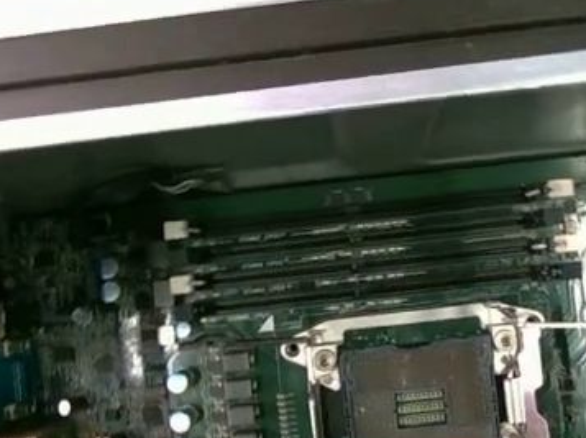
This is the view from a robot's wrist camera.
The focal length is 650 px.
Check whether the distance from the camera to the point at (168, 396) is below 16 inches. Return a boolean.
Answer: true
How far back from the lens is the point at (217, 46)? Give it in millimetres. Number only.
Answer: 108
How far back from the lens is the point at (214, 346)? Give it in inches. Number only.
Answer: 10.1
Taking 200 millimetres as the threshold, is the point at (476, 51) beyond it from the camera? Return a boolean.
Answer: false
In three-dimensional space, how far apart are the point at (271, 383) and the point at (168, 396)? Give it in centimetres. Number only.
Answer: 4.1
